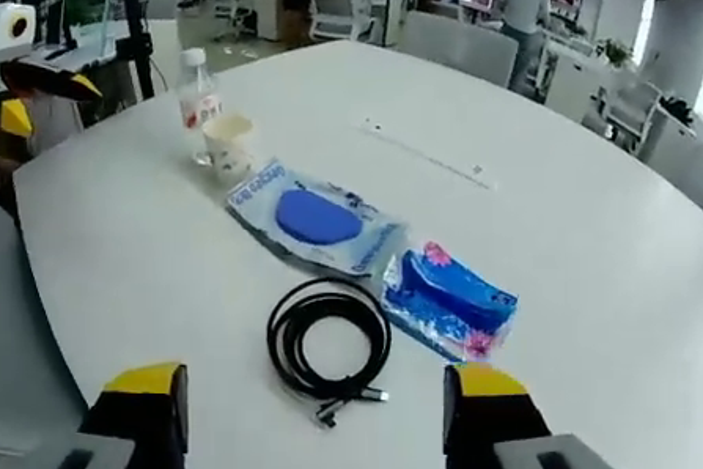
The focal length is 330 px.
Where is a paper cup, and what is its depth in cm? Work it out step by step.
Pixel: (230, 134)
Edge pixels: (207, 153), (255, 144)
Apparent span = sqrt((255 - 207)^2 + (153 - 144)^2) = 49 px
Real span: about 6.5 cm
Distance from the camera = focal length * real span / apparent span = 330 * 6.5 / 49 = 43.8 cm
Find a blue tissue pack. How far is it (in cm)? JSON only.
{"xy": [436, 299], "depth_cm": 30.4}
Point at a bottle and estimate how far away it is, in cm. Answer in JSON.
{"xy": [198, 88], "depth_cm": 41.1}
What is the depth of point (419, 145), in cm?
55.1
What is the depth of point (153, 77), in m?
1.950
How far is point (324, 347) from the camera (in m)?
0.284
